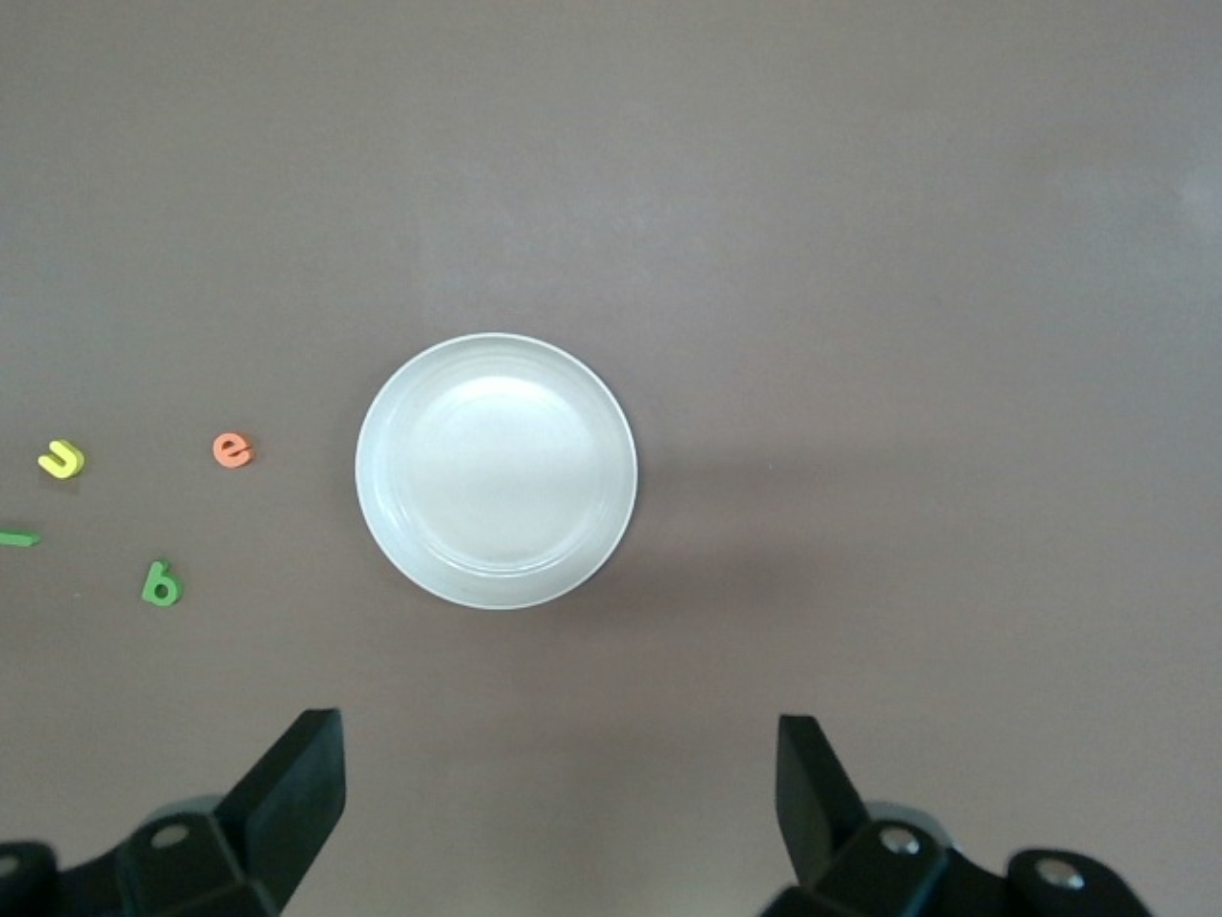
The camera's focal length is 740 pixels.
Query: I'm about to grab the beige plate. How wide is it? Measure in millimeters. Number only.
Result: 200
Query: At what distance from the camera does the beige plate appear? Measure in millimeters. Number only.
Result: 544
